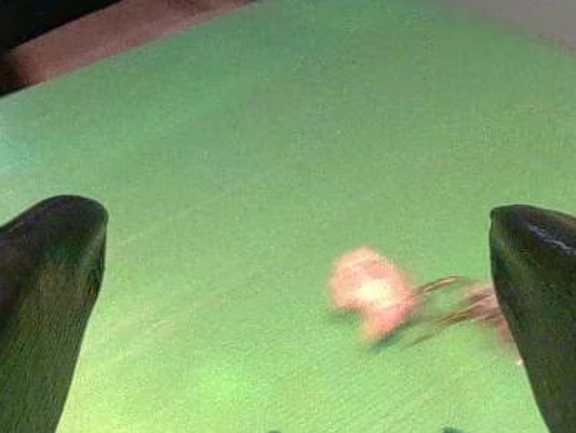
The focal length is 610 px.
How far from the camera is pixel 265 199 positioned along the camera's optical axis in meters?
0.384

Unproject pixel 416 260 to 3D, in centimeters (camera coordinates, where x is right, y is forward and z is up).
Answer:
(6.9, 33.1, -2.3)

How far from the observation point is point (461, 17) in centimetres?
52.6

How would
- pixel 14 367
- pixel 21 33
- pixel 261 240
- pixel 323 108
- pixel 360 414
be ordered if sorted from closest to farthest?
pixel 14 367, pixel 360 414, pixel 261 240, pixel 323 108, pixel 21 33

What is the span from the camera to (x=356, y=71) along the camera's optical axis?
482 mm

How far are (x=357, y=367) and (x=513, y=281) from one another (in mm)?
203

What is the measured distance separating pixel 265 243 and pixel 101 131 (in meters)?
0.193

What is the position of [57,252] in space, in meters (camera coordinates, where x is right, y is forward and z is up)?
(-0.031, 0.079, -0.005)

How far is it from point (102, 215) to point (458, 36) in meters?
0.467

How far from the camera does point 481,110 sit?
0.424 metres

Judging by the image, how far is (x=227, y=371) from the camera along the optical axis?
0.297 metres

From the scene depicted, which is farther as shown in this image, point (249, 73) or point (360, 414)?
point (249, 73)

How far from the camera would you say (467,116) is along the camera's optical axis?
16.53 inches

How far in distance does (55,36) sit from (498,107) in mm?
673

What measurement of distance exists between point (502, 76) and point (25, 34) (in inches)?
27.80

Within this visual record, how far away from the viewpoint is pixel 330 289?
32.4 cm

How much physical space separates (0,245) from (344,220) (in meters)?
0.296

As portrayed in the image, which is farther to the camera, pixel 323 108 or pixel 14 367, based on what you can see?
pixel 323 108

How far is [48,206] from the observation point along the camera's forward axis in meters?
0.087

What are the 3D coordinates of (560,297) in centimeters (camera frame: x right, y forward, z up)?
(3.7, 8.4, -1.1)

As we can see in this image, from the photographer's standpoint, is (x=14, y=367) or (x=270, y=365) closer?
(x=14, y=367)

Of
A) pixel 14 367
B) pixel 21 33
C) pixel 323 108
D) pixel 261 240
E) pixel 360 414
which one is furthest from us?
pixel 21 33

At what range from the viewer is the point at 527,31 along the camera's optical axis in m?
0.480
